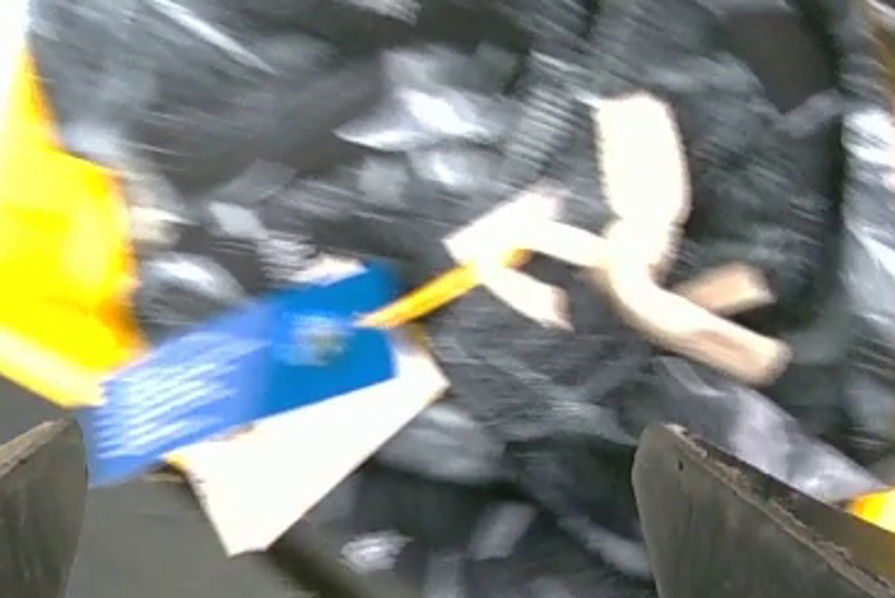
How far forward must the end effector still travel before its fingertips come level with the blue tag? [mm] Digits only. 88
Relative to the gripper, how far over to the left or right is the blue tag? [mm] 23 left
